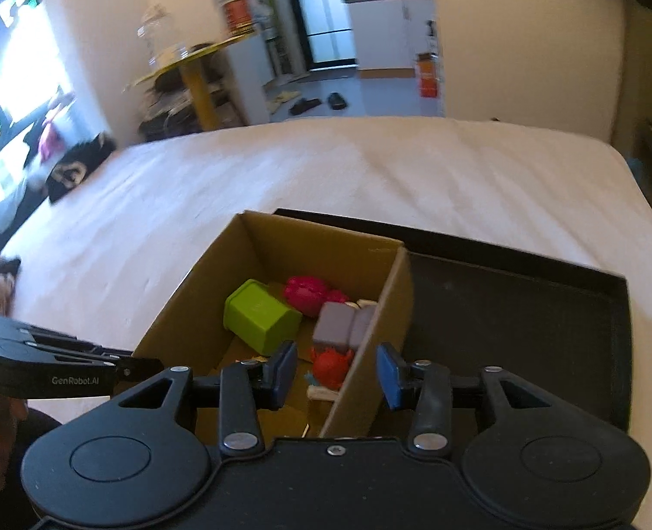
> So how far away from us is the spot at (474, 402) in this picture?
About 81 mm from the camera.
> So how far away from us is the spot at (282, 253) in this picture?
About 309 mm from the camera.
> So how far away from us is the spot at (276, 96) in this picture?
About 2263 mm from the camera.
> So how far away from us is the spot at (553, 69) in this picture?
About 938 mm from the camera.
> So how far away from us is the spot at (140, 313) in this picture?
About 376 mm from the camera.
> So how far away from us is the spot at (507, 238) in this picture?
About 345 mm from the camera.
